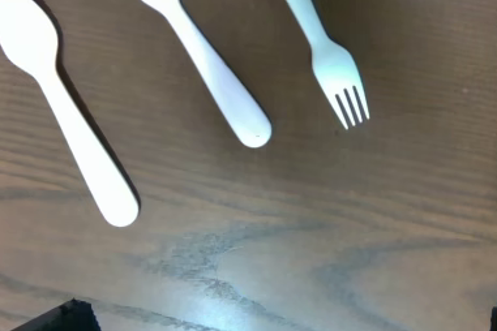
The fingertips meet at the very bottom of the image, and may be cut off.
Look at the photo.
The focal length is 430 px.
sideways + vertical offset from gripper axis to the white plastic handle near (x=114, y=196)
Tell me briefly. It's 0.111 m left and 0.056 m down.
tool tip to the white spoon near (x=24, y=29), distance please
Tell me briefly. It measures 0.266 m.
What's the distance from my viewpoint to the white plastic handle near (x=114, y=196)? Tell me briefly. Around 0.266 m.
